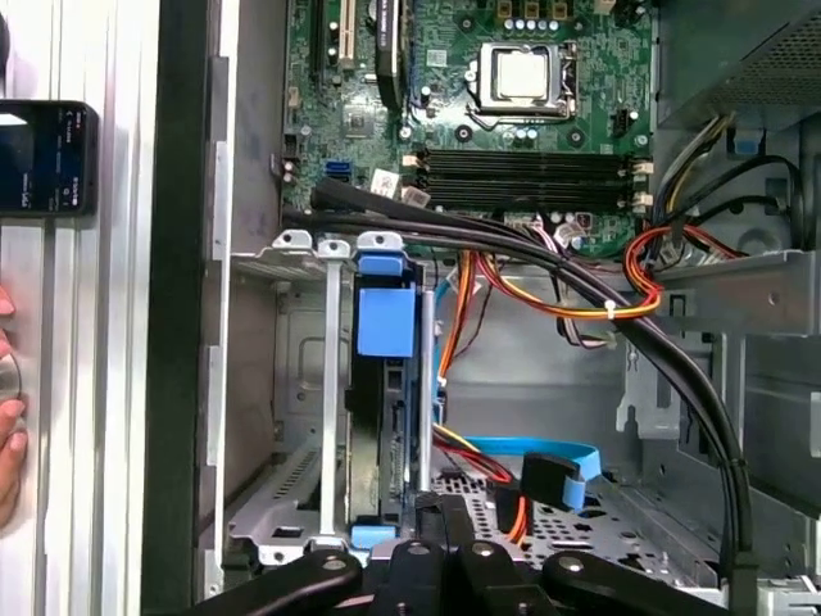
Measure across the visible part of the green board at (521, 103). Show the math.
Physical size ≈ 24.2 cm
Opposite edges: (289, 103), (649, 103)
Apparent size = 649 - 289 = 360 px
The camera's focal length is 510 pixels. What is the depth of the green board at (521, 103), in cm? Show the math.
Distance = focal length · physical size / apparent size = 510 · 24.2 / 360 = 34.3 cm
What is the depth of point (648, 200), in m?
0.320
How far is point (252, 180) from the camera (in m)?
0.292
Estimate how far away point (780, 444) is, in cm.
27.4
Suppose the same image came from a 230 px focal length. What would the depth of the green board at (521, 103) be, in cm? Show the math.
Distance = focal length · physical size / apparent size = 230 · 24.2 / 360 = 15.5 cm
